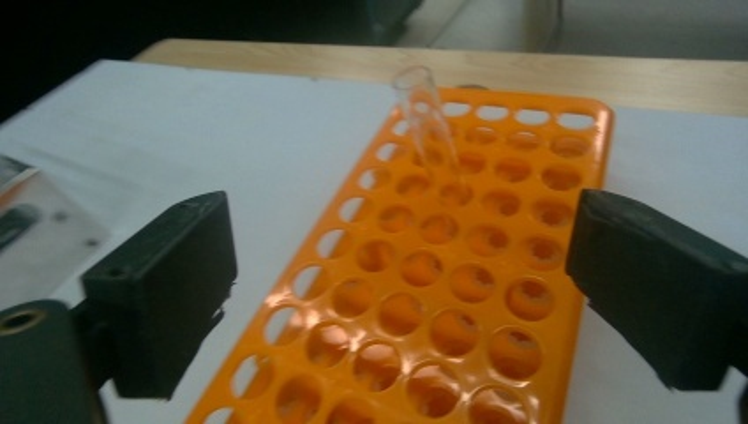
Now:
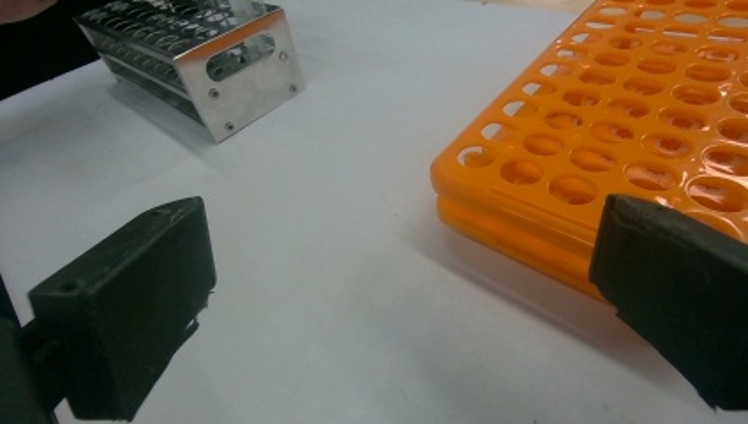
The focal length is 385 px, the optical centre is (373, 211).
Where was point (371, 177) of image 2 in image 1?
hidden
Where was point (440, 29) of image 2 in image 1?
[266, 123]
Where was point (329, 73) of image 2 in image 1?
[140, 206]
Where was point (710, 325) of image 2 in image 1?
on the gripper
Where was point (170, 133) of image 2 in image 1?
out of view
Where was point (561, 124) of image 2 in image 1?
[328, 348]
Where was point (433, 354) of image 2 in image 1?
out of view
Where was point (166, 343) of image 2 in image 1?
on the gripper
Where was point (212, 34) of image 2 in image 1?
out of view
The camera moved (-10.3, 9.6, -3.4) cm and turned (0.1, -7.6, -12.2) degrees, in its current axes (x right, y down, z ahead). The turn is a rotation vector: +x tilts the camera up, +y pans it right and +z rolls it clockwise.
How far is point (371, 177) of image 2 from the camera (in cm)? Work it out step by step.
Same point in image 1: hidden, so can't triangulate
Depth by eye ≈ 25.9 cm
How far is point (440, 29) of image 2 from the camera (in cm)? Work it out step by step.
Same point in image 1: (266, 123)
Lens distortion: small
With the camera's turn undone = (266, 123) rotated by (-0.1, 7.6, 12.2) degrees = (339, 111)
Disparity in x = 339 - 440 = -101 px
Pixels from centre = 339 - 373 = -34 px
Depth = (focal length · move right - pixels from centre · move ahead) / disparity = (385 · (-10.3) - (-34) · (-3.4)) / (-101) = (-3965.5 - 115.6) / (-101) = -4081.1 / (-101) = 40.4 cm
